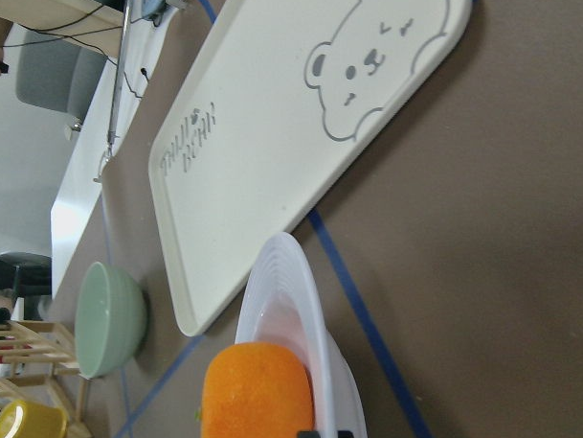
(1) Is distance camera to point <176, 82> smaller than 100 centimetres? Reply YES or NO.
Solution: YES
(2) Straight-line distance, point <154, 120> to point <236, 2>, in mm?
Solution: 273 millimetres
